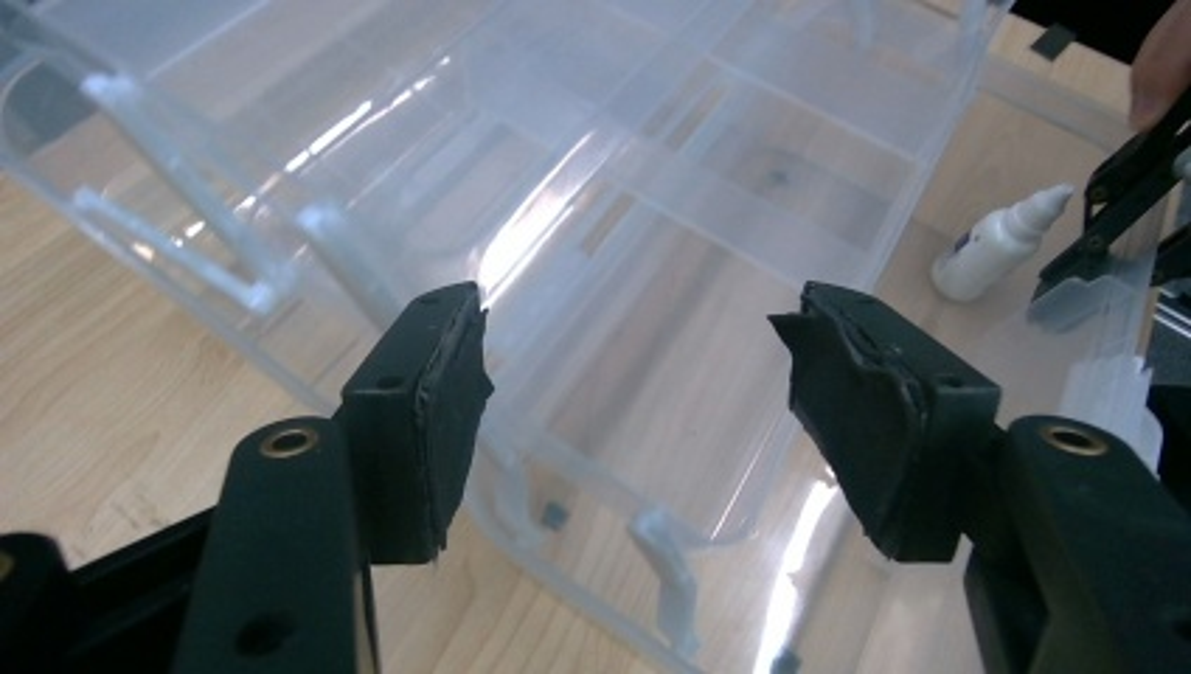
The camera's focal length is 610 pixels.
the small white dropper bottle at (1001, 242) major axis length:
0.082 meters.
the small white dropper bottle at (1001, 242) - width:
0.030 meters.
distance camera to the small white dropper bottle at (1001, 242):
0.310 meters.
